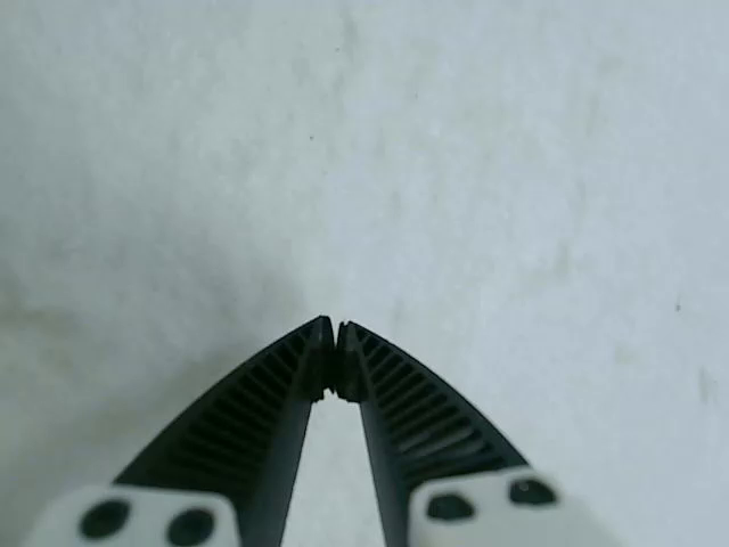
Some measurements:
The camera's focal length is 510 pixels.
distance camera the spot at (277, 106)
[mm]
about 154 millimeters
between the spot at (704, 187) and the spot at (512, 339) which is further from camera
the spot at (704, 187)
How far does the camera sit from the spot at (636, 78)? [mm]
about 208 millimeters
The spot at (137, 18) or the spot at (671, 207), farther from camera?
the spot at (671, 207)
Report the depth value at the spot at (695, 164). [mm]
about 222 millimeters
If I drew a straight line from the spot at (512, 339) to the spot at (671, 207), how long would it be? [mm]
about 96 millimeters
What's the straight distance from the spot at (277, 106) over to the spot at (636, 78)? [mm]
about 148 millimeters
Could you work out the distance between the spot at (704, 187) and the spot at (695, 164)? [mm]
about 11 millimeters
